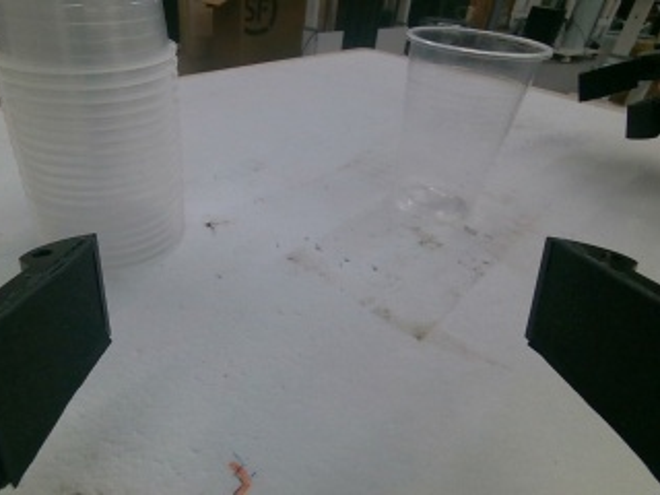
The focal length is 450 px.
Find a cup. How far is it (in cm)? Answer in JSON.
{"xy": [471, 69], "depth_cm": 20.9}
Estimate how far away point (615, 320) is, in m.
0.07
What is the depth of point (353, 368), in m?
0.17
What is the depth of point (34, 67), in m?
0.16
